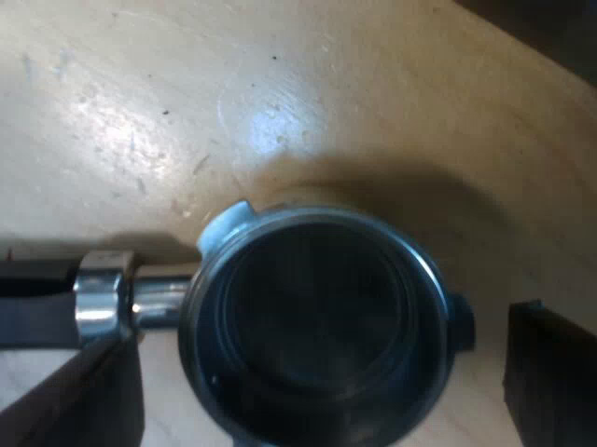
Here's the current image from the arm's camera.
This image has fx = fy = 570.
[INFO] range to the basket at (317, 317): 0.130 m
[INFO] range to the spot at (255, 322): 0.130 m
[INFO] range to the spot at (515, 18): 0.136 m
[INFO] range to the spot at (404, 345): 0.125 m
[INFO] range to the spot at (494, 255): 0.153 m
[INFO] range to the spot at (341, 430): 0.121 m
